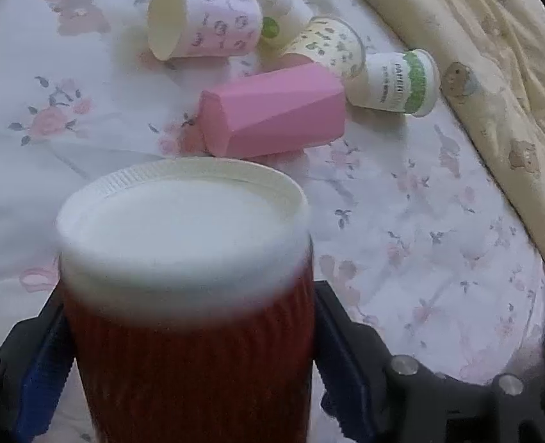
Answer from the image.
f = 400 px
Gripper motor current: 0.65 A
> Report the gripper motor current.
0.65 A
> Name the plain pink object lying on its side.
A pink cup
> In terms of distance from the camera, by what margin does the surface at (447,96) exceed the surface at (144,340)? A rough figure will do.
404 millimetres.
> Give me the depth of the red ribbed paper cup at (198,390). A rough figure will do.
77 millimetres.
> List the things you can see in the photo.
A dark red cup with a white top, several patterned paper cups, a pink cup, floral fabric and parts of a dark gripper.
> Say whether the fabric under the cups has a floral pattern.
Yes, the fabric has a floral pattern.
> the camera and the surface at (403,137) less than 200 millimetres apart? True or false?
False.
